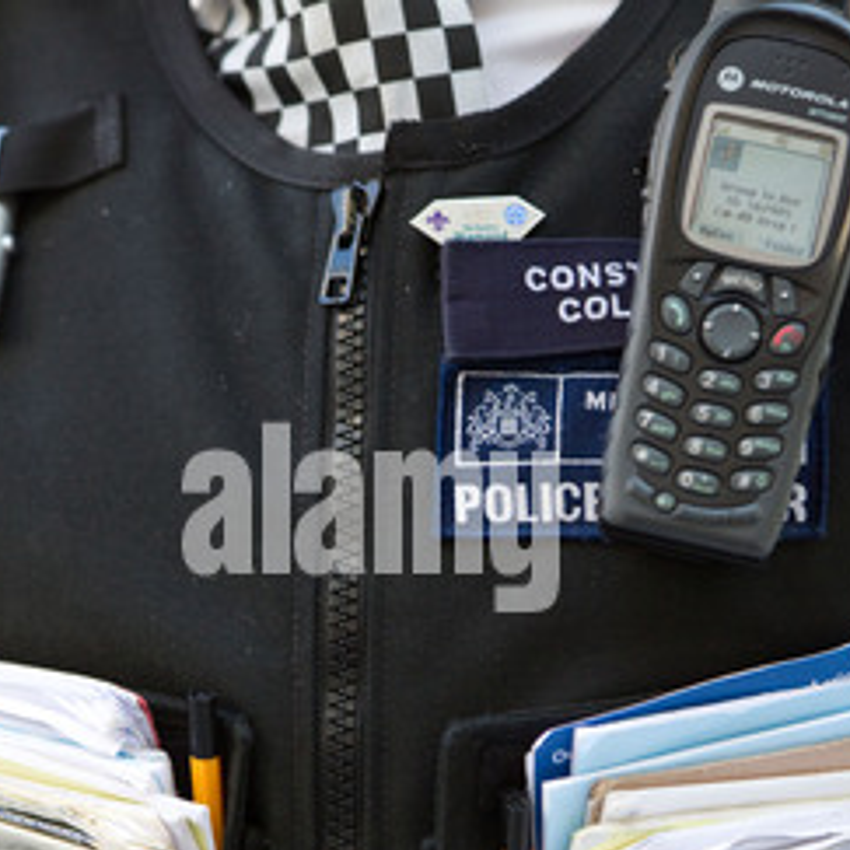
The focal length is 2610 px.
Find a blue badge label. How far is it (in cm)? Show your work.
Pixel: (554, 456)
Endpoints: (438, 442), (827, 484)
Span in pixels = sqrt((827 - 438)^2 + (484 - 442)^2) = 391 px
Real span ≈ 9.9 cm
Depth = focal length * real span / span in pixels = 2610 * 9.9 / 391 = 66.1 cm
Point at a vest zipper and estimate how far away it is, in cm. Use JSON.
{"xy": [341, 624], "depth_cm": 67.3}
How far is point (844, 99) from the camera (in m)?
0.634
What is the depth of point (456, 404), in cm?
66.4
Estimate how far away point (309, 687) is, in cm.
67.6
